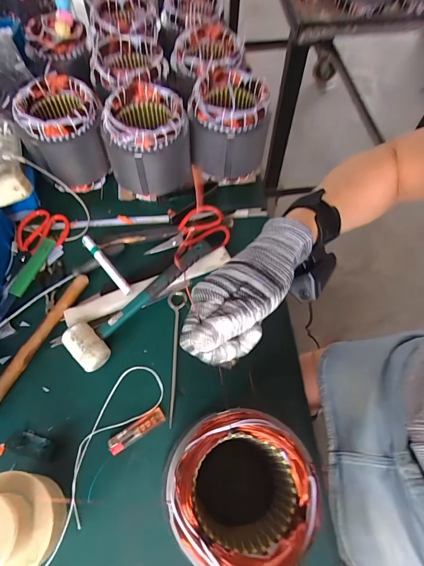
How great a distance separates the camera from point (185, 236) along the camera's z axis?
2.100 ft

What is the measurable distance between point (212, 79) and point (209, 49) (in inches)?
4.56

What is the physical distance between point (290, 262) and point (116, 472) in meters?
0.399

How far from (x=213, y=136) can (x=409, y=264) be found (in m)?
1.159

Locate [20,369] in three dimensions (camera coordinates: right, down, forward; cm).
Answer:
(-30.1, 13.7, 53.5)

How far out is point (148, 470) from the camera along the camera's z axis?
0.482m

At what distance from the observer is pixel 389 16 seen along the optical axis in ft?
3.081

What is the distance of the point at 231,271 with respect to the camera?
0.266m

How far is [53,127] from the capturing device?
56.2cm

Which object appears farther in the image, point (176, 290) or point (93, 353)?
point (176, 290)

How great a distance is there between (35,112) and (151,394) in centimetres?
54.6

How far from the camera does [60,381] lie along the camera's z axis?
53.7 centimetres

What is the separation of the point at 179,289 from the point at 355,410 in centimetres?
35.1

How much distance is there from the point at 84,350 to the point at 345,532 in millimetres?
489

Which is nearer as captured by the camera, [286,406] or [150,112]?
[150,112]

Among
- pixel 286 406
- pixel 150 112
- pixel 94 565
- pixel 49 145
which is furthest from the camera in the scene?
pixel 286 406

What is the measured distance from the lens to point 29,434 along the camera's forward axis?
0.498 metres

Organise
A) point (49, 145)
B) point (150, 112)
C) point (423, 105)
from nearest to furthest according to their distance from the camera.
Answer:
point (49, 145)
point (150, 112)
point (423, 105)

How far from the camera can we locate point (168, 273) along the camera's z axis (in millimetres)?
592

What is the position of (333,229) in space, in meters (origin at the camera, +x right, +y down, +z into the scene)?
(0.115, -0.050, 0.328)

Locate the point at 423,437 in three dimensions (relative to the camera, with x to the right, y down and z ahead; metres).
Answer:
(0.199, 0.145, 0.325)

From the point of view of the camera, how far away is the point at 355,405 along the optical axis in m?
0.558

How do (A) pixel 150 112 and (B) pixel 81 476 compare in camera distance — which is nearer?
(B) pixel 81 476
